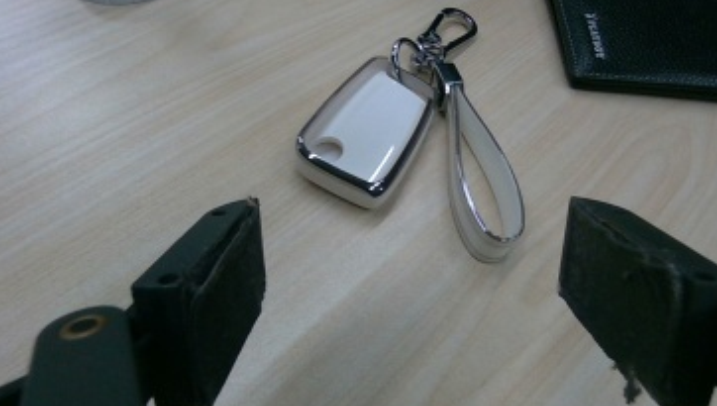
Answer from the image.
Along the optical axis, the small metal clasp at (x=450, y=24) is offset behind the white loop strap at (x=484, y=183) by 5.4cm.
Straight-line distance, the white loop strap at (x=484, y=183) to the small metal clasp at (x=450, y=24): 10.2cm.
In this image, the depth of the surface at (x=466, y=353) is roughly 13.4cm.
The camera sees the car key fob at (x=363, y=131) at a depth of 16.7cm.
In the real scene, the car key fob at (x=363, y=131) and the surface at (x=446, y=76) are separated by 4.6cm, point to point.
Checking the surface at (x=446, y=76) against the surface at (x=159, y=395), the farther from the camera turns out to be the surface at (x=446, y=76).
